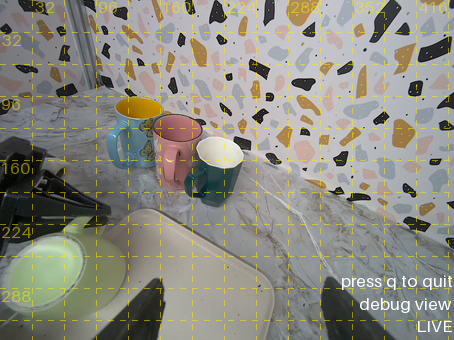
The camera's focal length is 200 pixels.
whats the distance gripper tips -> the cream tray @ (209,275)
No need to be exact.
24 cm
